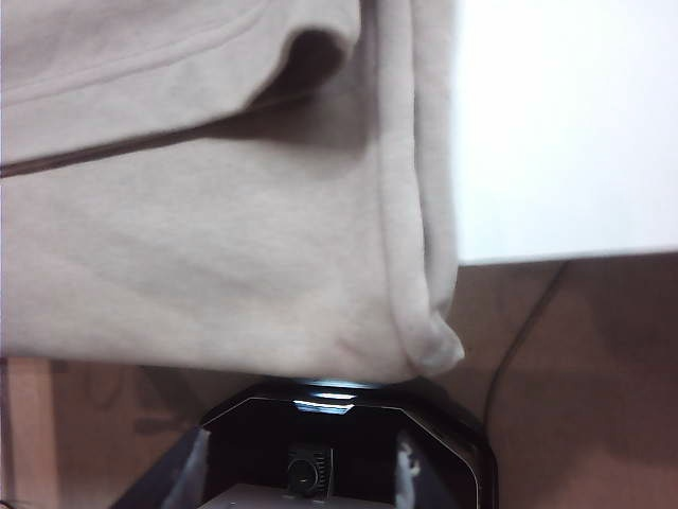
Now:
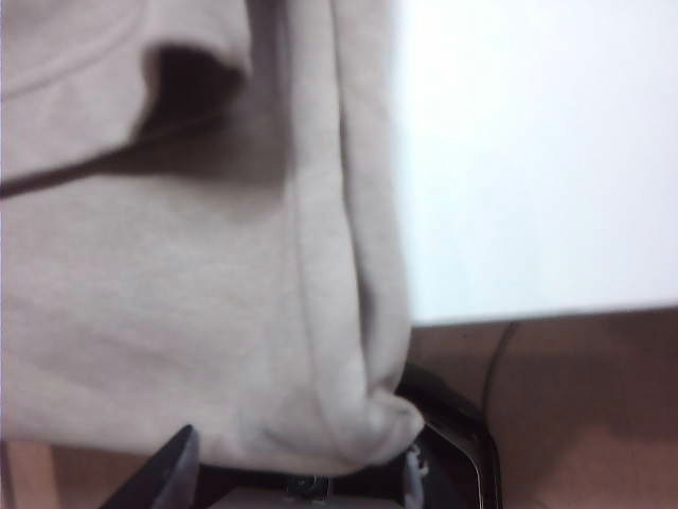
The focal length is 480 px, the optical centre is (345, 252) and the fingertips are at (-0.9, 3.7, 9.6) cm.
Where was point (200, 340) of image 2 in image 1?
[281, 272]
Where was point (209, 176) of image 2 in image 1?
[296, 142]
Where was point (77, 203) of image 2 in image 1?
[184, 160]
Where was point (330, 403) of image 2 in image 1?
[402, 308]
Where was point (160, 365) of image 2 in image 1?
[244, 292]
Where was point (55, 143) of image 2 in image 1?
[173, 109]
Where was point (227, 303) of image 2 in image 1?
[308, 241]
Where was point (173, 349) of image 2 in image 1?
[257, 279]
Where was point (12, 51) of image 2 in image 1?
[141, 36]
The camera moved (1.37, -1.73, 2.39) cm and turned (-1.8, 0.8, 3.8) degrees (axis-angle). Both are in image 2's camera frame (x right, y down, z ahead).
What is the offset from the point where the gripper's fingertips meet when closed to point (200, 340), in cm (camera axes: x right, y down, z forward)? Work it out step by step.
Same point in image 1: (281, 272)
Lens distortion: small
With the camera's turn undone = (281, 272) rotated by (1.8, -0.8, -3.8) degrees = (275, 261)
Disparity in y = 261 − 340 = -79 px
Pixels from centre = 261 − 252 = 9 px
Depth = (focal length × move down − pixels from centre × move ahead) / disparity = (480 × (-1.73) − 9 × 2.39) / (-79) = (-830.4 − 21.51) / (-79) = -851.91 / (-79) = 10.8 cm
Right of the camera = (x − centre x) × depth / focal length = (200 − 345) × 10.8 / 480 = -3.3 cm
Down from the camera = (y − centre y) × depth / focal length = (340 − 252) × 10.8 / 480 = 2.0 cm
Offset = (right, down, depth) − fingertips = (-3.3, 2.0, 10.8) − (-0.9, 3.7, 9.6) = (-2.4, -1.7, 1.2) cm
Between the fingers? no
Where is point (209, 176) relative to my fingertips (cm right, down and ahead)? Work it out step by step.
Same point in image 1: (296, 142)
Lens distortion: small
With the camera's turn undone = (296, 142) rotated by (1.8, -0.8, -3.8) degrees = (281, 130)
Disparity in x = 281 − 209 = 72 px
Pixels from centre = 281 − 345 = -64 px
Depth = (focal length × move right − pixels from centre × move ahead) / disparity = (480 × 1.37 − (-64) × 2.39) / 72 = (657.6 − (-152.96)) / 72 = 810.56 / 72 = 11.3 cm
Right of the camera = (x − centre x) × depth / focal length = (209 − 345) × 11.3 / 480 = -3.2 cm
Down from the camera = (y − centre y) × depth / focal length = (176 − 252) × 11.3 / 480 = -1.8 cm
Offset = (right, down, depth) − fingertips = (-3.2, -1.8, 11.3) − (-0.9, 3.7, 9.6) = (-2.3, -5.5, 1.7) cm
Between the fingers? no
